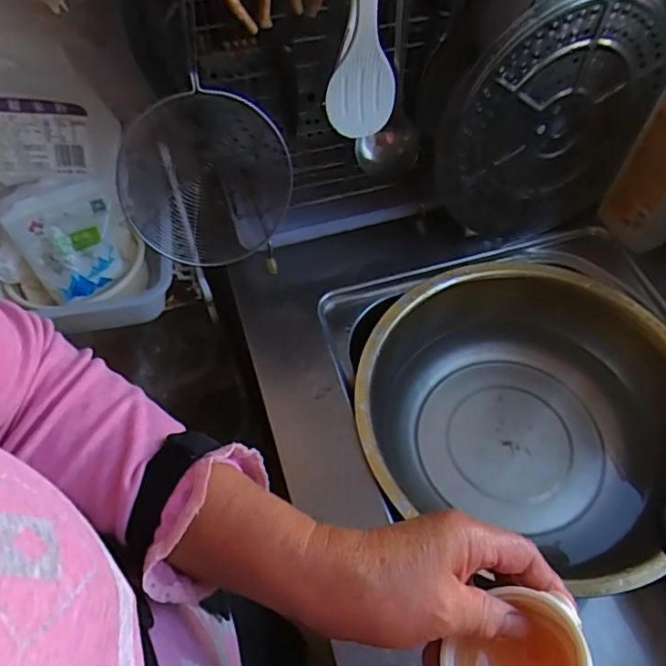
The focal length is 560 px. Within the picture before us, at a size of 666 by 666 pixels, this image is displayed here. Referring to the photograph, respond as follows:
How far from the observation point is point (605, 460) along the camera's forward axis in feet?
2.23

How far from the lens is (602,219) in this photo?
72.4cm

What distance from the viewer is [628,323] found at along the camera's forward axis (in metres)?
0.67

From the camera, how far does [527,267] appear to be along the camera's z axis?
71.0 centimetres

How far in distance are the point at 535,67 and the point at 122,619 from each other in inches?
23.49

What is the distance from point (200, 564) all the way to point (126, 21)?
50.4cm

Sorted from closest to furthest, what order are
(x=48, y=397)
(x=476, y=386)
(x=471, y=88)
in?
(x=48, y=397) < (x=471, y=88) < (x=476, y=386)

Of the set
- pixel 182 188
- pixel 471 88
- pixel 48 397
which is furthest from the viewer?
pixel 182 188

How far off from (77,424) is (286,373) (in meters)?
0.34

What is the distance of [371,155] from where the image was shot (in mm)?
607

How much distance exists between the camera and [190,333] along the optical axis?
0.80 meters

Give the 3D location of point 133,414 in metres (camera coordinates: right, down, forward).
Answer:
(-0.109, 0.045, 0.305)

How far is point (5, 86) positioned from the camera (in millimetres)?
612

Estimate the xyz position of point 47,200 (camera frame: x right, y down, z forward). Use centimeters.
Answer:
(-30.9, -14.2, 62.6)

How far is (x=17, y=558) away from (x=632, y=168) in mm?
724

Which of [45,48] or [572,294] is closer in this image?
[45,48]

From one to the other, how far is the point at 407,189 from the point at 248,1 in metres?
0.27

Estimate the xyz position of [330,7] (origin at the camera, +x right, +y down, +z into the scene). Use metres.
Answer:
(-0.002, -0.288, 0.516)

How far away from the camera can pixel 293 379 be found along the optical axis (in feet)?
2.03

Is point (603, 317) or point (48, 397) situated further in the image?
point (603, 317)

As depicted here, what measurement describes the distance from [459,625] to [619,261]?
591 millimetres

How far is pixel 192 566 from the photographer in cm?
29.3

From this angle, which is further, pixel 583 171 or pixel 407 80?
pixel 583 171
